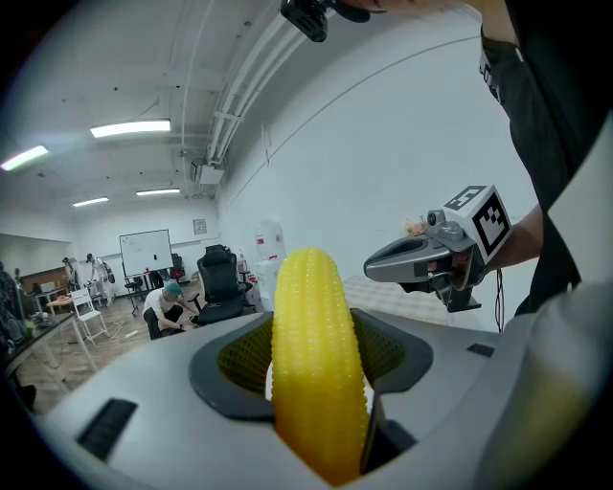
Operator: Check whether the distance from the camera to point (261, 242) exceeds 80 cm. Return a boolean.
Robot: True
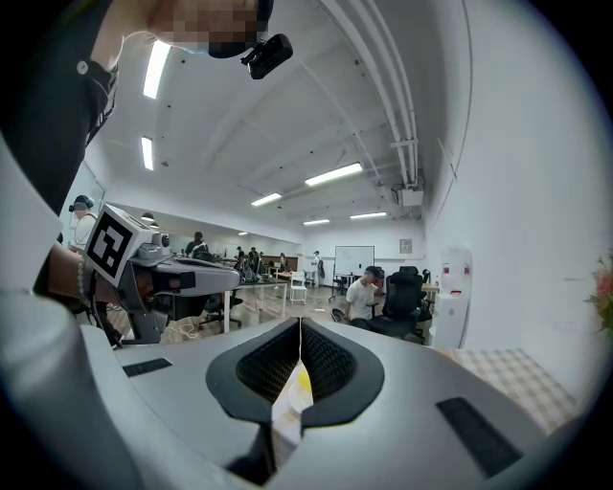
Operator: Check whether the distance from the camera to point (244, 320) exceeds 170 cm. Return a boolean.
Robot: True
